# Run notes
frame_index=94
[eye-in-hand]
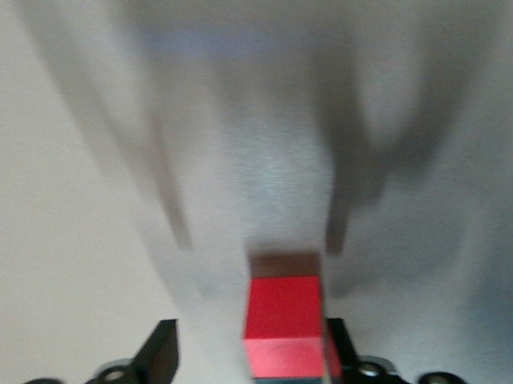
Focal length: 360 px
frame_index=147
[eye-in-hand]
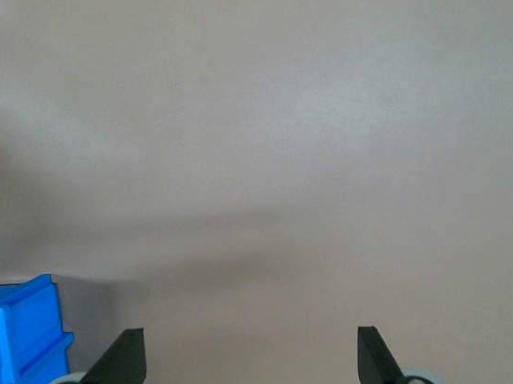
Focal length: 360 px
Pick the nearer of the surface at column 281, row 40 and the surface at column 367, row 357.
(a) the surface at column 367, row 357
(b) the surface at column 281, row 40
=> a
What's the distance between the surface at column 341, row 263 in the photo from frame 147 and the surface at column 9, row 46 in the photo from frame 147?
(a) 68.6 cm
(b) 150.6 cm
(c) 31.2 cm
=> a
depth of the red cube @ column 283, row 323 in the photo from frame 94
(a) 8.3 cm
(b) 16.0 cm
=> b
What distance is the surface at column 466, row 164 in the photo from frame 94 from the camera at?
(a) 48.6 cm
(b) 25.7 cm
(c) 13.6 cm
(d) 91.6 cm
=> c
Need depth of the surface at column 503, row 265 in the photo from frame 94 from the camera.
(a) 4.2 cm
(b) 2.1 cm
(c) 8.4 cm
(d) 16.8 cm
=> d
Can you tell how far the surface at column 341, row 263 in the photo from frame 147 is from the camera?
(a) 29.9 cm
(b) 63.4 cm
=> b
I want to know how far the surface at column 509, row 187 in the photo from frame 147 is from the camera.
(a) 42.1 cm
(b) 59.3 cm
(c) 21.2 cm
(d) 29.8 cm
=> b
